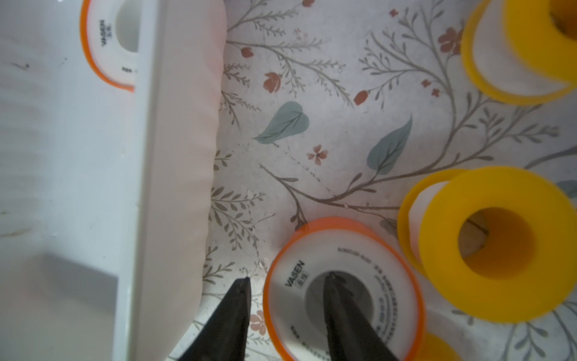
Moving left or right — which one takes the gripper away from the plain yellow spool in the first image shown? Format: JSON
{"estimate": "left"}

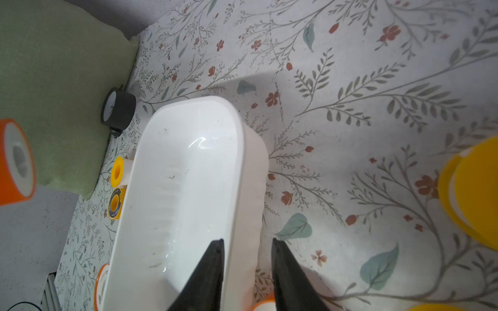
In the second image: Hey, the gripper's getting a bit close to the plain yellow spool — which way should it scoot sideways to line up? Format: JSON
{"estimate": "left"}

